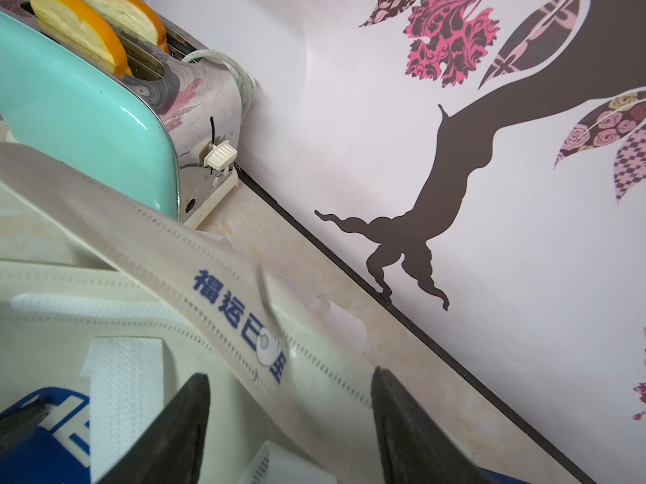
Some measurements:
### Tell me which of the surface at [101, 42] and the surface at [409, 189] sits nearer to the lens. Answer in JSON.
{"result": "surface at [101, 42]"}

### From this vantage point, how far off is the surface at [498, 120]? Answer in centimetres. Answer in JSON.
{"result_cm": 31}

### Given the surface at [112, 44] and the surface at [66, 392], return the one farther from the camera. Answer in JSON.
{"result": "surface at [112, 44]"}

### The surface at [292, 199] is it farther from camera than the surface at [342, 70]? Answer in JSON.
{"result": true}

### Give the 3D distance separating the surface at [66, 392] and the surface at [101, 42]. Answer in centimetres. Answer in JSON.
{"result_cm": 26}

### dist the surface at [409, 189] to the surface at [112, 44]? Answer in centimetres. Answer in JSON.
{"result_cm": 36}

